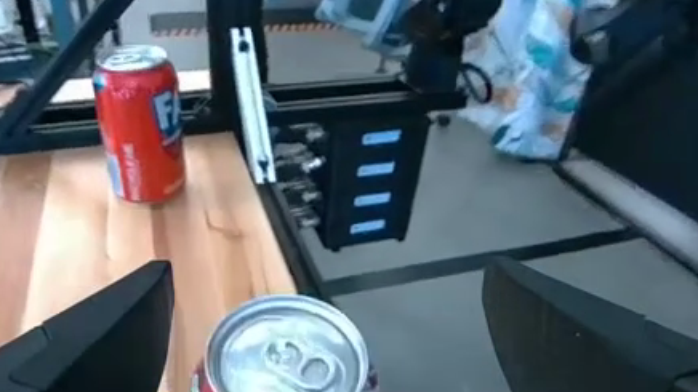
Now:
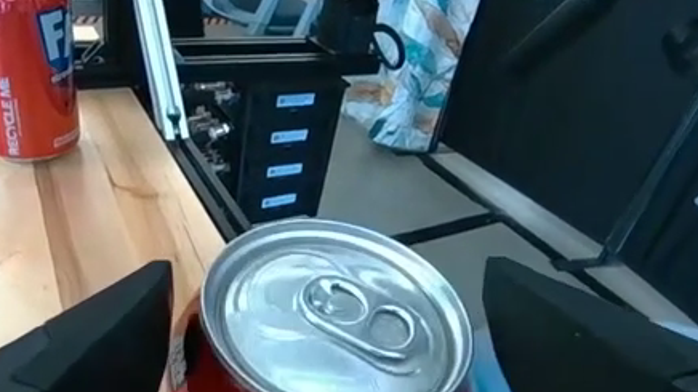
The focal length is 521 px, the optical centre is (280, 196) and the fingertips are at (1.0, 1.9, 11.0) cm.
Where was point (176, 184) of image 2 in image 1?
[259, 227]
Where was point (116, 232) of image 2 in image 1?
[206, 270]
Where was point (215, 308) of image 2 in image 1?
[214, 357]
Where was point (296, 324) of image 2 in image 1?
[260, 369]
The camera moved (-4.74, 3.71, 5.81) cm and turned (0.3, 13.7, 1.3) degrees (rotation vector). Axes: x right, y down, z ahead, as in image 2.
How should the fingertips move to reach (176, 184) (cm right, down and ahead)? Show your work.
Match in image 1: (259, 227)
Lens distortion: small
Corrected for the turn = (259, 227) rotated by (-0.3, -13.7, -1.3) degrees = (131, 233)
Parallax in y = 233 - 184 = 49 px
Pixels from centre = 233 - 196 = 37 px
Depth = (focal length * move down - pixels from centre * move ahead) / parallax = (521 * 3.71 - 37 * 5.81) / 49 = (1932.91 - 214.97) / 49 = 1717.94 / 49 = 35.1 cm
Right of the camera = (x - centre x) * depth / focal length = (176 - 280) * 35.1 / 521 = -7.0 cm
Down from the camera = (y - centre y) * depth / focal length = (184 - 196) * 35.1 / 521 = -0.8 cm
From the fingertips = (right, down, depth) - fingertips = (-7.0, -0.8, 35.1) - (1.0, 1.9, 11.0) = (-8.0, -2.7, 24.1) cm
Would the fingertips close on that exact spot? no
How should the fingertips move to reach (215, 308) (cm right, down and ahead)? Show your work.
Match in image 1: (214, 357)
Lens distortion: small
Corrected for the turn = (214, 357) rotated by (-0.3, -13.7, -1.3) degrees = (85, 373)
Parallax in x = 85 - 215 = -130 px
Pixels from centre = 85 - 280 = -195 px
Depth = (focal length * move right - pixels from centre * move ahead) / parallax = (521 * (-4.74) - (-195) * 5.81) / (-130) = (-2469.54 - (-1132.95)) / (-130) = -1336.59 / (-130) = 10.3 cm
Right of the camera = (x - centre x) * depth / focal length = (215 - 280) * 10.3 / 521 = -1.3 cm
Down from the camera = (y - centre y) * depth / focal length = (308 - 196) * 10.3 / 521 = 2.2 cm
From the fingertips = (right, down, depth) - fingertips = (-1.3, 2.2, 10.3) - (1.0, 1.9, 11.0) = (-2.3, 0.3, -0.7) cm
Would the fingertips close on that exact spot? maybe
